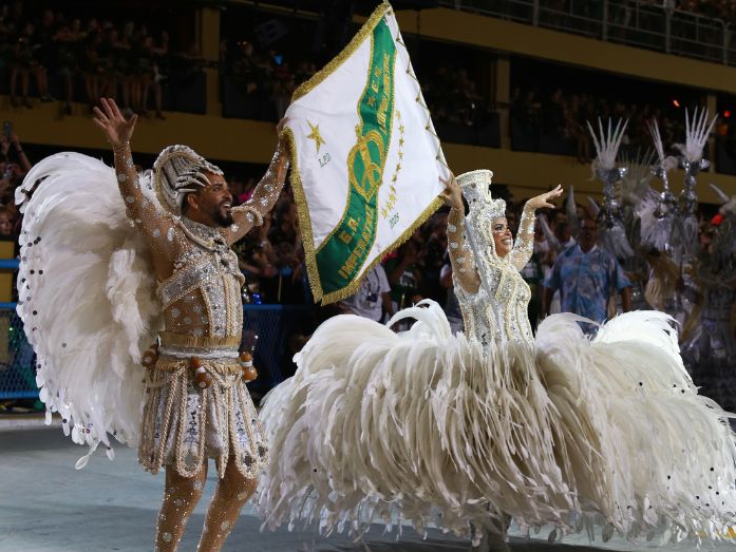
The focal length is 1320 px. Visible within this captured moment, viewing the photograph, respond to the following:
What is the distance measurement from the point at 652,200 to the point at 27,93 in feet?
26.3

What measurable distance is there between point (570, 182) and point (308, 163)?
19276mm

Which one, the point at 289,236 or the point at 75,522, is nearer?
the point at 75,522

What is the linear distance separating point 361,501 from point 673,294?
793cm

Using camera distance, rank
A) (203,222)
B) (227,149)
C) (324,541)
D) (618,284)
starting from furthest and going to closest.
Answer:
(227,149) → (618,284) → (324,541) → (203,222)

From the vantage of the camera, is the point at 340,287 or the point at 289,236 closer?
the point at 340,287

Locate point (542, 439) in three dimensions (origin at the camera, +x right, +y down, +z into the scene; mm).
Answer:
(767, 721, 5799)

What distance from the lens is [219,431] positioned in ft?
16.9

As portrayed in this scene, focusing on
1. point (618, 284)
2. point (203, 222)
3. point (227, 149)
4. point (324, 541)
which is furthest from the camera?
point (227, 149)

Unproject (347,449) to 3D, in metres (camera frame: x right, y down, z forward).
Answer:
(-0.09, 0.78, 5.92)

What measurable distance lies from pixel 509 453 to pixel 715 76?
82.4 ft

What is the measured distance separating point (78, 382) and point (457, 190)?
217 centimetres

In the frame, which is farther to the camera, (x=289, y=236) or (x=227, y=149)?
(x=227, y=149)

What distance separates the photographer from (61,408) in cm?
564

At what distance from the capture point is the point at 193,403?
16.9ft

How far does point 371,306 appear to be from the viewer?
1159 centimetres

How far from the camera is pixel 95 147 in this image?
17.6m

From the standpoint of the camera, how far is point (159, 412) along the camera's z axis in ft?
17.0

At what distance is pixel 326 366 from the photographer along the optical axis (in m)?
6.40

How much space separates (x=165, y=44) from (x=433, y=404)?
12986 mm

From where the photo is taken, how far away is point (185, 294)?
17.4ft

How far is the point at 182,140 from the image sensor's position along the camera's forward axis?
735 inches

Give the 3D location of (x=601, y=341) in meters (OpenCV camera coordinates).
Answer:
(1.19, 0.33, 6.70)
